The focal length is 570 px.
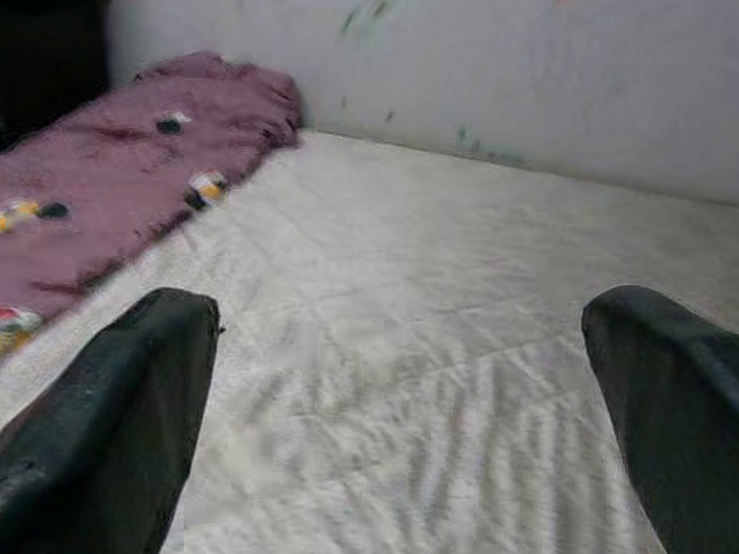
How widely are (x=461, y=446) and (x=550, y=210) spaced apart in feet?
2.173

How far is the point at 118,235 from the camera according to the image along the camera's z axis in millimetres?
866

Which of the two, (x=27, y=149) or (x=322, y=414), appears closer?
(x=322, y=414)

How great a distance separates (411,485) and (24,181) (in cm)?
85.8

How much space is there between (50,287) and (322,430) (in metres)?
0.422

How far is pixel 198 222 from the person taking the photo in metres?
0.959

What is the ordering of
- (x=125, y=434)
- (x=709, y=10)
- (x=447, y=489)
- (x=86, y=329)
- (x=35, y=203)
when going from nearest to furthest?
1. (x=125, y=434)
2. (x=447, y=489)
3. (x=86, y=329)
4. (x=35, y=203)
5. (x=709, y=10)

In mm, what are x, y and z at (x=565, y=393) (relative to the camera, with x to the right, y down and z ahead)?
(235, 139, 685)

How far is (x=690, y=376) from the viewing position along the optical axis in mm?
73

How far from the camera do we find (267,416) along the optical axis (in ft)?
1.995

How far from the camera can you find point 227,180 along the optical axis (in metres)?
1.076

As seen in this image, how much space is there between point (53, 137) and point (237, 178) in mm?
385

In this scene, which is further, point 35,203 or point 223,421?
point 35,203

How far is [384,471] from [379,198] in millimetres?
641

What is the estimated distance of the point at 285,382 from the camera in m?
0.656

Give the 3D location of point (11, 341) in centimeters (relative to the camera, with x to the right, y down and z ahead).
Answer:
(-41.8, 7.6, 65.8)

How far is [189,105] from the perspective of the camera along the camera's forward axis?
1253mm

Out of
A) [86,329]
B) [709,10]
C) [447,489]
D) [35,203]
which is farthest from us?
[709,10]

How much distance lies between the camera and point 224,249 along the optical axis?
89.1cm

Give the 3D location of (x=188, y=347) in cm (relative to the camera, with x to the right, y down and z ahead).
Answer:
(-2.8, 1.1, 8.8)

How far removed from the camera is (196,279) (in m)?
0.817

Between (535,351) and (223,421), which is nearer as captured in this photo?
(223,421)

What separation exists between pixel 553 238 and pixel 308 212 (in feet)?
1.451
